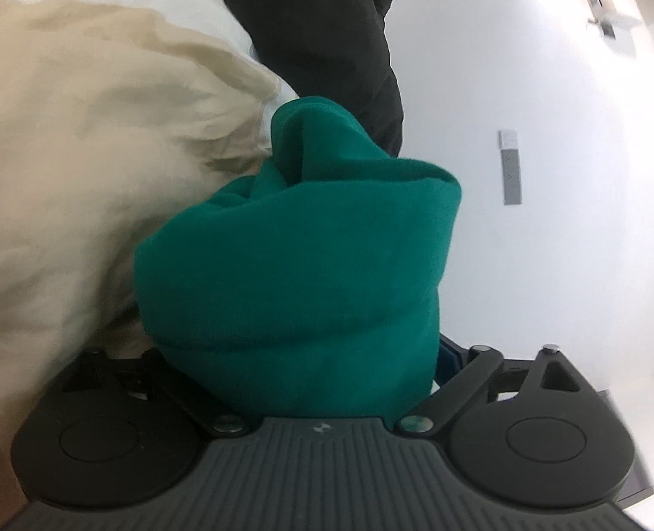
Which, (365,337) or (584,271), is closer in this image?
(365,337)

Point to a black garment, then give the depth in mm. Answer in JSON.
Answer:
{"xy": [324, 44], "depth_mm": 250}

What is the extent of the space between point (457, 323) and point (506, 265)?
1.387ft

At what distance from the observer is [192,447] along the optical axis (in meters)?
0.051

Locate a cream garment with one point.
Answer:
(90, 158)

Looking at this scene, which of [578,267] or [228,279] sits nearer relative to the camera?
[228,279]

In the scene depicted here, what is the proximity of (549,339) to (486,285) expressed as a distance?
1.912 feet

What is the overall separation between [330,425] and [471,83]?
1.691 metres

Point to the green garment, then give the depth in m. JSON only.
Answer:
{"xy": [298, 278], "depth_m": 0.071}

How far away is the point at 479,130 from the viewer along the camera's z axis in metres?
1.340

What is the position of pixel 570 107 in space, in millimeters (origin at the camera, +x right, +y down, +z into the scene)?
(1277, -808, 1134)

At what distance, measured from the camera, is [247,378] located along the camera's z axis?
0.074m

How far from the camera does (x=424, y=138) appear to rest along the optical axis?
1432 millimetres

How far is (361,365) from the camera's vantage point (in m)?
0.077

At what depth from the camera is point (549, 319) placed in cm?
149.6

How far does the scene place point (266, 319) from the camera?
72 millimetres

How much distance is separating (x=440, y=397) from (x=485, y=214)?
161.4 cm

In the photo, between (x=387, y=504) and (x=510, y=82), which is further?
(x=510, y=82)

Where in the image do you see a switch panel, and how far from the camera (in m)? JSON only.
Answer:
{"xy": [510, 168], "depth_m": 1.349}

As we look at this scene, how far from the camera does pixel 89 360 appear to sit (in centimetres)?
7.6

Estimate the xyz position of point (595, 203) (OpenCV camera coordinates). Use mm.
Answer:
(1456, -320, 1239)
